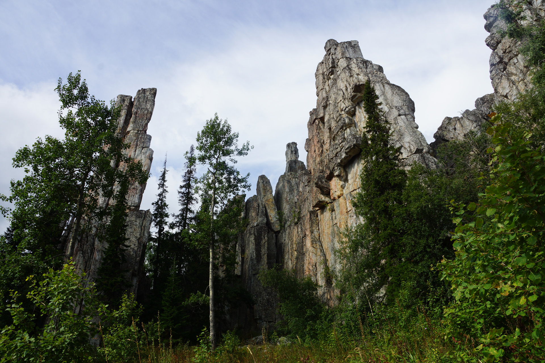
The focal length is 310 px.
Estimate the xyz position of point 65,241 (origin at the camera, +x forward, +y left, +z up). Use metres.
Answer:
(25.12, 17.00, -4.93)

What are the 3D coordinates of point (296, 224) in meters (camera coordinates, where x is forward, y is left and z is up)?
(38.12, -2.99, -5.39)

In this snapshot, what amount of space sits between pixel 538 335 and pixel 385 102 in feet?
89.9

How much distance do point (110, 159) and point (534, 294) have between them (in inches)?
678

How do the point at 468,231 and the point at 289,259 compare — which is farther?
the point at 289,259

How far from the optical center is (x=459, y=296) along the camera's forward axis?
3.53 meters

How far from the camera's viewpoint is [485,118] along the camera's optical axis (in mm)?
35250

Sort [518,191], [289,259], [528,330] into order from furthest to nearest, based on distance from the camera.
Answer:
[289,259]
[528,330]
[518,191]

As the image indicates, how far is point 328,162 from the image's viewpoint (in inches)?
1236

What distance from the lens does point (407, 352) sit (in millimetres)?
5289

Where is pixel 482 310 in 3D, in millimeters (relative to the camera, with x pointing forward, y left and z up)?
(4590, -3144, -1931)

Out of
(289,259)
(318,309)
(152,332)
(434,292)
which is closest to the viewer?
(152,332)

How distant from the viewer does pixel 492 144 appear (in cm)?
2644

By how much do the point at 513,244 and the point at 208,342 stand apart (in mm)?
8981

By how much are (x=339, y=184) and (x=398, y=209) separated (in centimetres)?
1217

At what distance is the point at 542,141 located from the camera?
62.4 feet

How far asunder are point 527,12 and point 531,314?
37519mm

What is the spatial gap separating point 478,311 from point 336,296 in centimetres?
1639

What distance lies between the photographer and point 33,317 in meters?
5.73

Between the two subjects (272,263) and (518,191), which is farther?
(272,263)

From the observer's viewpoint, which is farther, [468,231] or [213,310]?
[213,310]

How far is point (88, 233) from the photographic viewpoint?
25.0 m

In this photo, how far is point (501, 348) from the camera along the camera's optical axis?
288 cm
